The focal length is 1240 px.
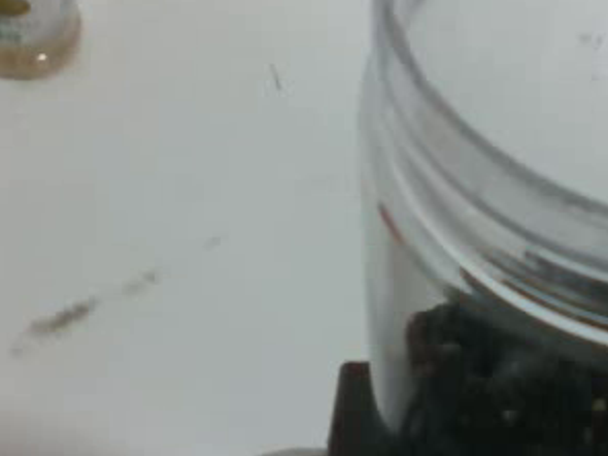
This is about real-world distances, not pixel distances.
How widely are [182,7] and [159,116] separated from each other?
0.050 meters

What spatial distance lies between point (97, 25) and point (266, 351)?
134 mm

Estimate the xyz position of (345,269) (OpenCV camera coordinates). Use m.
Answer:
(0.012, 0.013, 0.377)

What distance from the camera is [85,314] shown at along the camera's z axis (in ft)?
1.173

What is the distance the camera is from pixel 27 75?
40.1 centimetres

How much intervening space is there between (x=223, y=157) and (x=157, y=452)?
10.4cm

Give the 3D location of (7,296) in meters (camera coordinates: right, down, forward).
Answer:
(-0.084, 0.019, 0.358)

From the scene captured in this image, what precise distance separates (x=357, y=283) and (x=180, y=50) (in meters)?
0.106

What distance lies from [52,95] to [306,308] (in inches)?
4.27

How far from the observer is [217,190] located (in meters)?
0.389

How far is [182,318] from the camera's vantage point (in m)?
0.361

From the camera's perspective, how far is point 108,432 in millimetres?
338

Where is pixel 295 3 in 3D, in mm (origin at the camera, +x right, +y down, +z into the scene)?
(-3, -79, 441)

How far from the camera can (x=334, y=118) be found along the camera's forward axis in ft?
1.353

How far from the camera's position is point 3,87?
400 mm

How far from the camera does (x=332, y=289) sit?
0.373 metres

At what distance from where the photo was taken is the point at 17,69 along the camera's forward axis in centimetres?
39.9
